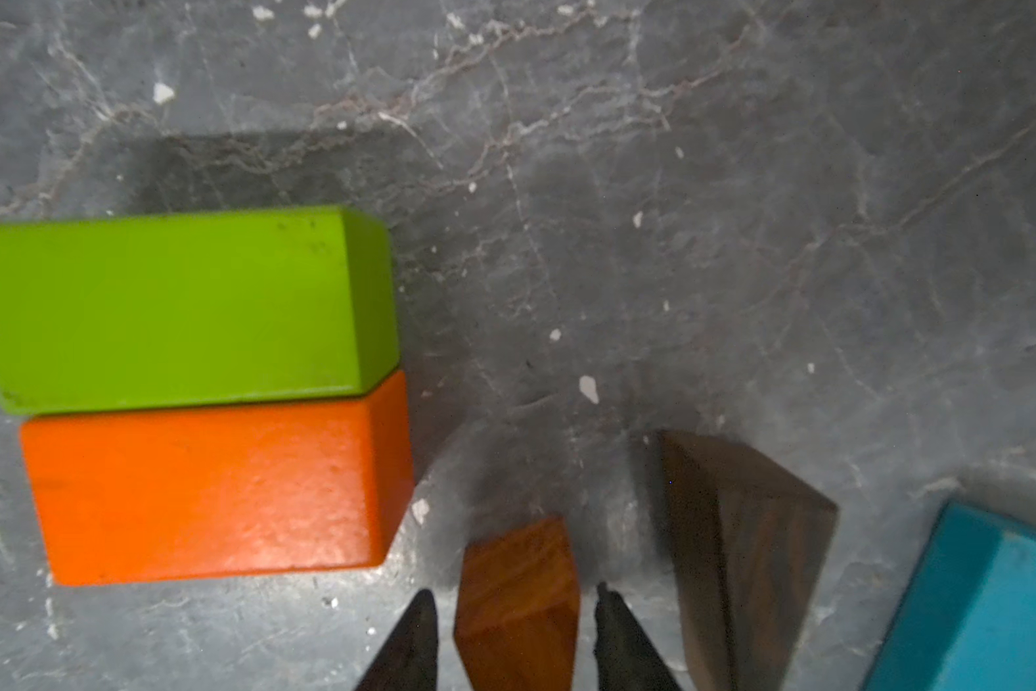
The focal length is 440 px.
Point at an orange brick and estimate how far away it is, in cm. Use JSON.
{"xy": [216, 490], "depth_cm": 7.7}
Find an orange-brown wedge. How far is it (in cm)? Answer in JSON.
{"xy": [515, 645], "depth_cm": 8.2}
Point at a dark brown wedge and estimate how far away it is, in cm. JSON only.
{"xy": [742, 563], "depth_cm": 8.3}
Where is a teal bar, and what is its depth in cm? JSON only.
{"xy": [968, 632], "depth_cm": 10.4}
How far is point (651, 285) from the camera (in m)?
0.103
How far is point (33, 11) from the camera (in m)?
0.091
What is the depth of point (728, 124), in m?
0.099
